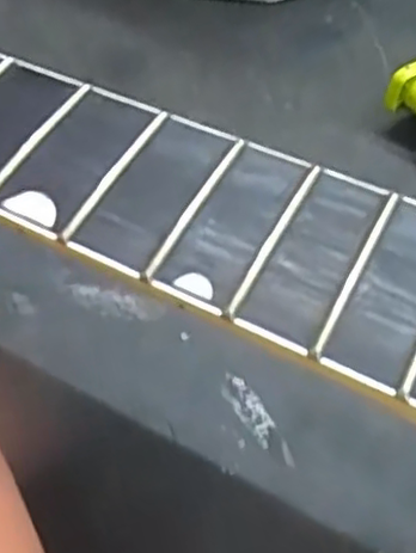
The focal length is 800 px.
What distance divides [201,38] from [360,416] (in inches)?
7.97

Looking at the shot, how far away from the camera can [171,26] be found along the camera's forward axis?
38.5 cm

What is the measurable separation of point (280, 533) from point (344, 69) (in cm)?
21.5

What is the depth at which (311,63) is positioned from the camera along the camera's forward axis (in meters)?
0.370

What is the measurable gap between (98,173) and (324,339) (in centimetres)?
7.3

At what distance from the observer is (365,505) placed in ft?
0.849

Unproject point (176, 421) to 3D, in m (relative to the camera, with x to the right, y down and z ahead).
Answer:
(-0.010, 0.048, 0.276)

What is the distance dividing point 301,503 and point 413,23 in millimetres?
255

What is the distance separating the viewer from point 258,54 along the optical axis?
0.375m

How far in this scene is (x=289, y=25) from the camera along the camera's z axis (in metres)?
0.386

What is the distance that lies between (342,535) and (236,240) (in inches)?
4.52

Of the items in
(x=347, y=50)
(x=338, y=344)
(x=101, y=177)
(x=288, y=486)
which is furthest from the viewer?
(x=347, y=50)

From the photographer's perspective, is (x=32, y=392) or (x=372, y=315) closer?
(x=372, y=315)

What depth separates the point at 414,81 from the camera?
13.05 inches

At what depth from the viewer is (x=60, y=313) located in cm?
29.9

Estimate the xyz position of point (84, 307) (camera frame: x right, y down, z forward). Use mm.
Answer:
(-45, 11, 300)

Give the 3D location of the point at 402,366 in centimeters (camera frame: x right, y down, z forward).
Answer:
(4.1, 1.9, 16.9)

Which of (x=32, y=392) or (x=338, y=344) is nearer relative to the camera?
(x=338, y=344)

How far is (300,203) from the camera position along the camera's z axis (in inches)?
7.66

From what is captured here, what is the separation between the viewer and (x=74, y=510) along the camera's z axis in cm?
25.8

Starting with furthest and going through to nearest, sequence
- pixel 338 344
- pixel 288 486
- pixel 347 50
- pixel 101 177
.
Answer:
1. pixel 347 50
2. pixel 288 486
3. pixel 101 177
4. pixel 338 344

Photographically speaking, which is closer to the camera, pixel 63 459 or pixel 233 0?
pixel 63 459

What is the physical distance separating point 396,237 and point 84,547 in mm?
137
